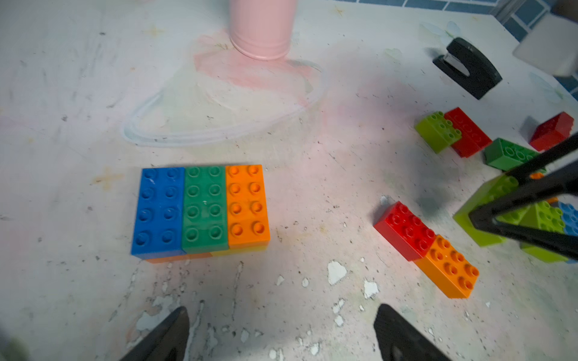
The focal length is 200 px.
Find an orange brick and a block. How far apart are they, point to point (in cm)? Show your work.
Orange brick: at (247, 222), depth ≈ 15.8 cm
Block: at (402, 228), depth ≈ 20.0 cm
Gap across the image ≈ 14.6 cm
Depth gap = 20.0 − 15.8 = 4.2 cm
Straight-line distance = √(gap across the image² + depth gap²) = √(14.6² + 4.2²) = 15.2 cm
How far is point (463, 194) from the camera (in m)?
0.256
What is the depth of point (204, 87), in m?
0.256
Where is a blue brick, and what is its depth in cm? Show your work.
Location: (159, 208)
Opposite edges: (157, 168), (158, 257)
Apparent size = √((158 − 157)² + (257 − 168)²) = 89 px
Actual size ≈ 6.5 cm
Distance = focal length × actual size / apparent size = 200 × 6.5 / 89 = 14.6 cm
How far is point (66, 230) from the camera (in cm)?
17.1
